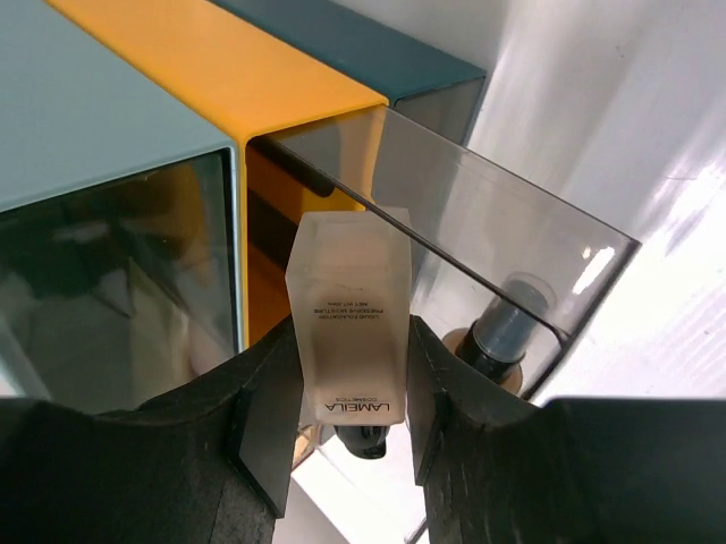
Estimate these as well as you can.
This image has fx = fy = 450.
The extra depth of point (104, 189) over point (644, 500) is 89 mm.
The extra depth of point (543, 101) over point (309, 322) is 106 mm.
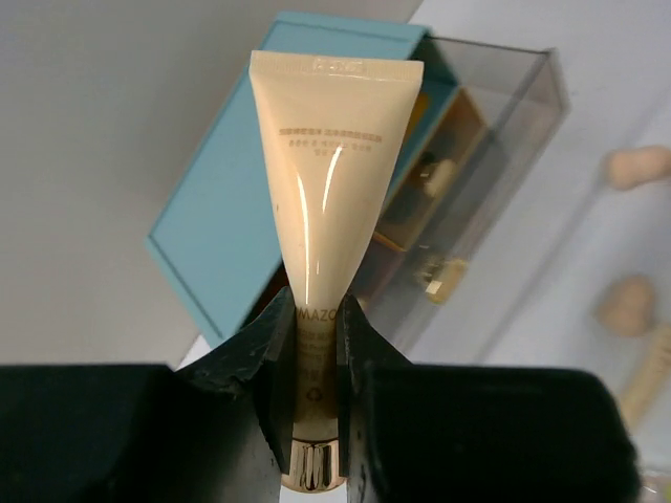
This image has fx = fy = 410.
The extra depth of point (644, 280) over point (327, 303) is 260 mm.
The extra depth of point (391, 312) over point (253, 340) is 401 mm.
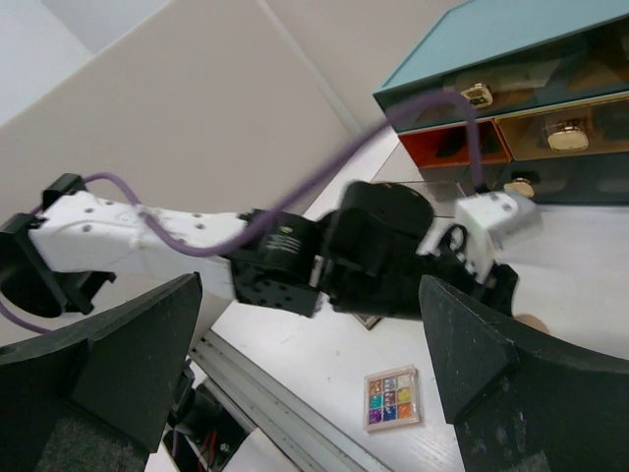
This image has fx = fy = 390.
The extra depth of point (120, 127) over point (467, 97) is 315 mm.
